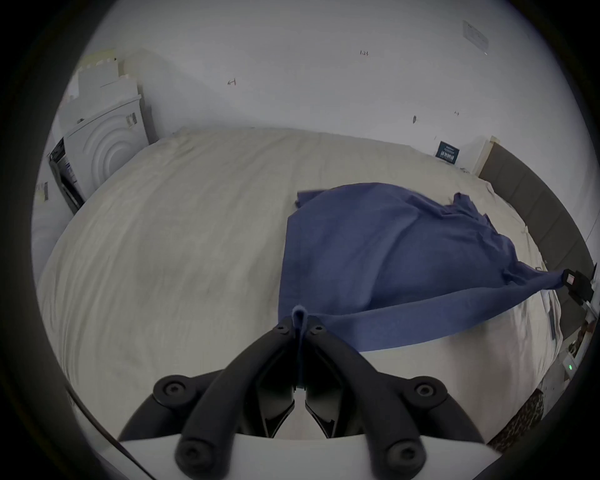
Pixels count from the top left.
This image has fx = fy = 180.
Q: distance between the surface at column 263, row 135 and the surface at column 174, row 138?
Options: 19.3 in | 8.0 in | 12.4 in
19.3 in
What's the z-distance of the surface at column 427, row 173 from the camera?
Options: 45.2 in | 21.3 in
21.3 in
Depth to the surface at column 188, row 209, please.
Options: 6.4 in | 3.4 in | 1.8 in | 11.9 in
11.9 in
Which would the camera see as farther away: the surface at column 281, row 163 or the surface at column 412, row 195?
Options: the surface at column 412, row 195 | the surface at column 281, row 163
the surface at column 281, row 163
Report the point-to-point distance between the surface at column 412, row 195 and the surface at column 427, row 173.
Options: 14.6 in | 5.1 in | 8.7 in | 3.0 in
14.6 in
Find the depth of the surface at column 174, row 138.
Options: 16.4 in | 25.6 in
25.6 in
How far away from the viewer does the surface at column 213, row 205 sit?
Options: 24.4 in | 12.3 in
12.3 in
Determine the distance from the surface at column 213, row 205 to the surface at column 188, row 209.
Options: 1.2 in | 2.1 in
2.1 in
